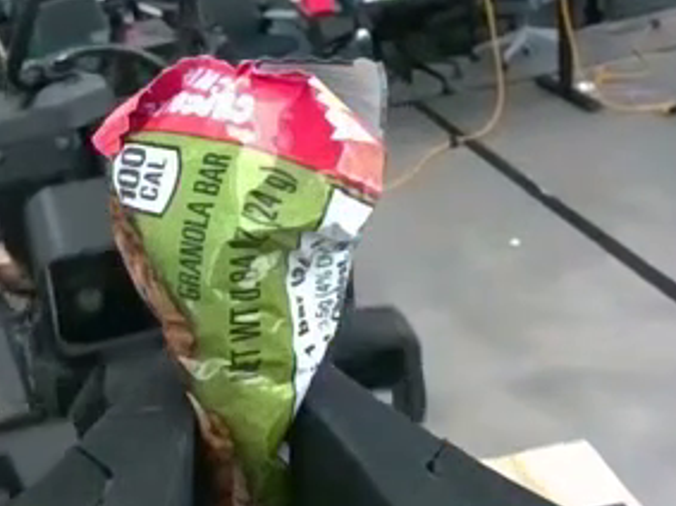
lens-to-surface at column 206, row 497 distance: 0.09 m.
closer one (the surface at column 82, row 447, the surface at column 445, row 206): The surface at column 82, row 447.
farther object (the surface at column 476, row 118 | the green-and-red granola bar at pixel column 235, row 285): The surface at column 476, row 118.
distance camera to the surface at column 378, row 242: 3.42 m.
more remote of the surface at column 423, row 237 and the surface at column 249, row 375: The surface at column 423, row 237.
